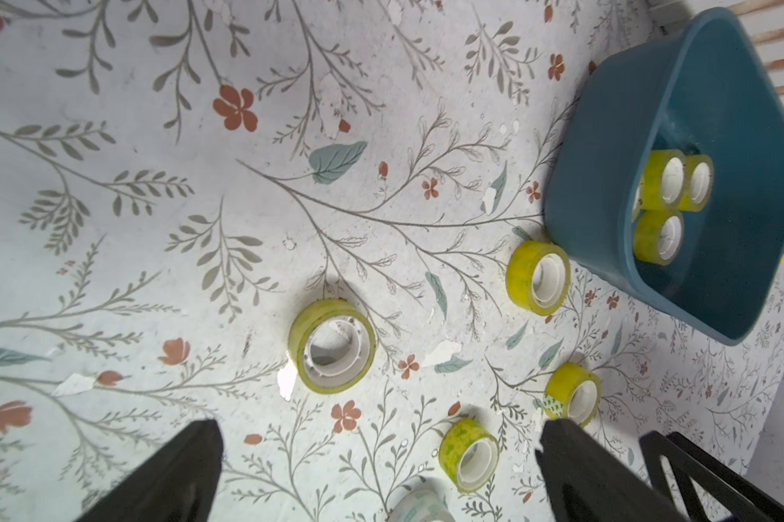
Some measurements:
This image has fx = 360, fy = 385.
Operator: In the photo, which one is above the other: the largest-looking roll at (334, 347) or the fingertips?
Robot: the largest-looking roll at (334, 347)
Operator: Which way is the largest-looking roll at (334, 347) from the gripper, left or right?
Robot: left
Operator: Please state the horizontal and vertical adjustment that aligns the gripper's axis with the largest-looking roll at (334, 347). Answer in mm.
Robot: 31 mm to the left, 52 mm down
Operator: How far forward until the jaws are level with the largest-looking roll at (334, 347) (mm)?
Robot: about 89 mm
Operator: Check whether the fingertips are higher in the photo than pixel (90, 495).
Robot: yes
